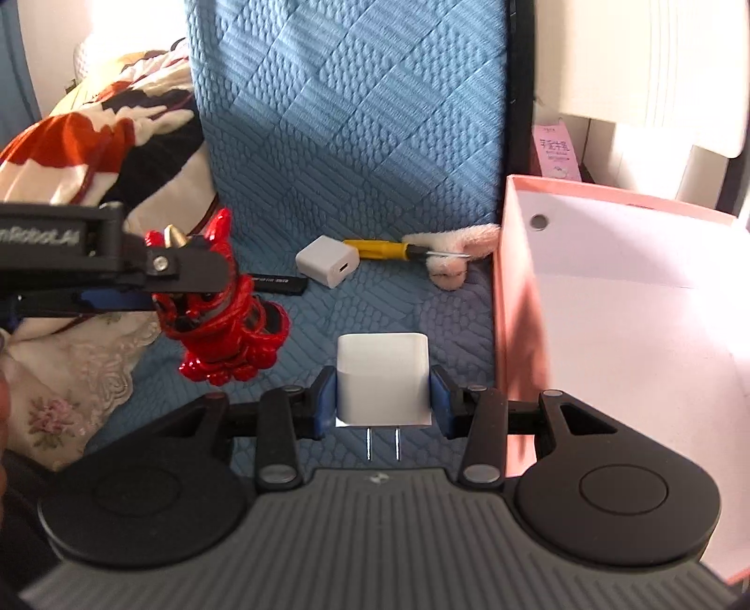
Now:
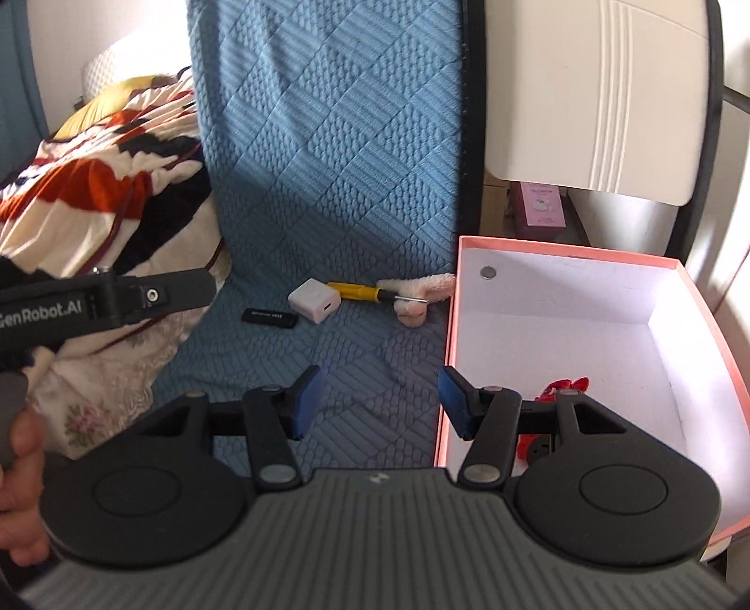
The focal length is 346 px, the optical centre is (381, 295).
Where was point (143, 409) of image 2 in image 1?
[121, 401]
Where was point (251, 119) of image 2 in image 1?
[251, 50]
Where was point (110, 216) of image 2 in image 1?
[83, 169]
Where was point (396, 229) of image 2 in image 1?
[427, 172]
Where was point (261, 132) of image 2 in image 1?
[263, 64]
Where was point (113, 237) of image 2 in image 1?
[84, 192]
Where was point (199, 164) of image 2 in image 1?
[191, 113]
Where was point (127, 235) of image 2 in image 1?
[102, 190]
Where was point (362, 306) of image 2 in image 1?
[385, 266]
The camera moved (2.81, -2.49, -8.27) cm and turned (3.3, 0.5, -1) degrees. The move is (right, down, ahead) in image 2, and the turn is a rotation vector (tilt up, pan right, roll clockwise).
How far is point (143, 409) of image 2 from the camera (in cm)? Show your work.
Same point in image 1: (121, 401)
Lens distortion: too large to triangulate
Depth ≈ 34.7 cm
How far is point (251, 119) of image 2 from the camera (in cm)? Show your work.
Same point in image 1: (251, 50)
Lens distortion: too large to triangulate
Depth ≈ 38.8 cm
